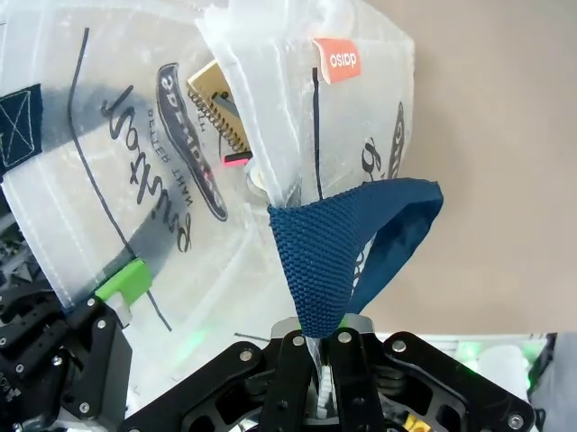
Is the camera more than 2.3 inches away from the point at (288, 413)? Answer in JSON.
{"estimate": true}
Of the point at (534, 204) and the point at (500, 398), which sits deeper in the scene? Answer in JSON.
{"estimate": "point at (534, 204)"}
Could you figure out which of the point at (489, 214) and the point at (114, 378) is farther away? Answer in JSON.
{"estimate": "point at (489, 214)"}
